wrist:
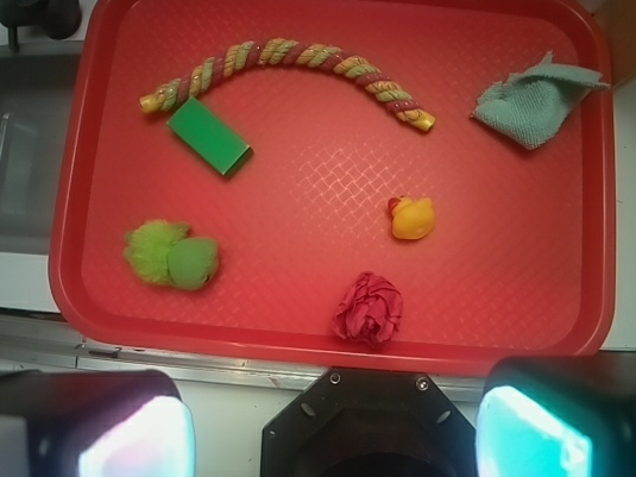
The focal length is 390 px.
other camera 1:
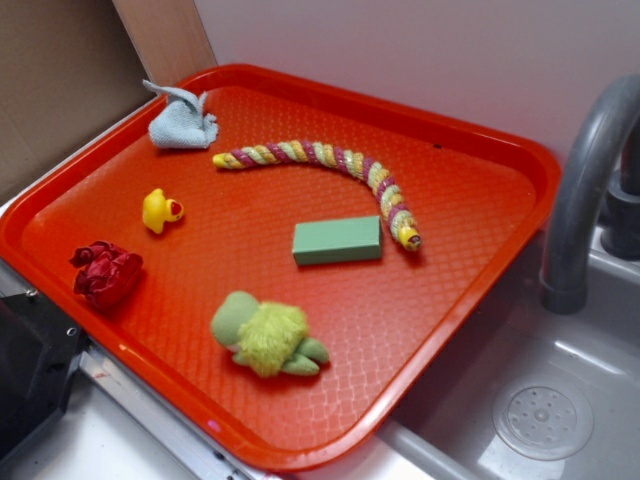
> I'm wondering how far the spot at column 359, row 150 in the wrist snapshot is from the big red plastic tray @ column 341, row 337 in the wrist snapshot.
13.9 cm
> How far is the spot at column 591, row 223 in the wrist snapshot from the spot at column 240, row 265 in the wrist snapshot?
26.5 cm
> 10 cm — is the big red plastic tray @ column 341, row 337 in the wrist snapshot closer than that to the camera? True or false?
False
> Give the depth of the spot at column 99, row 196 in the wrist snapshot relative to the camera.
30.2 cm
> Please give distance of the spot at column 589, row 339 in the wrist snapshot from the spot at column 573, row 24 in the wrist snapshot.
25.0 cm
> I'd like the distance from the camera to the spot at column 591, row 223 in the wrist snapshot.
28.4 cm
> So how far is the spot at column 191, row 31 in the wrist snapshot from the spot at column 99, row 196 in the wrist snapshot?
15.2 cm
